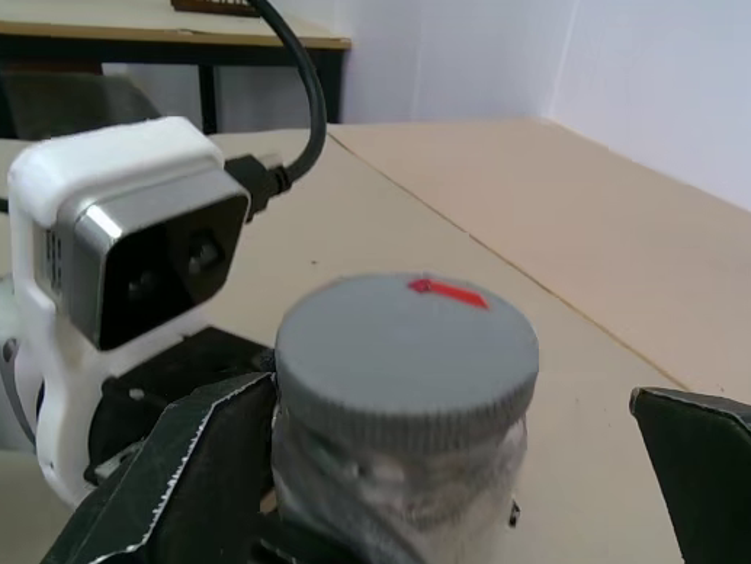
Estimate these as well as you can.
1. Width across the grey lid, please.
Roughly 1.7 in.
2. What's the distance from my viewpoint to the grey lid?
Depth: 3.8 in.
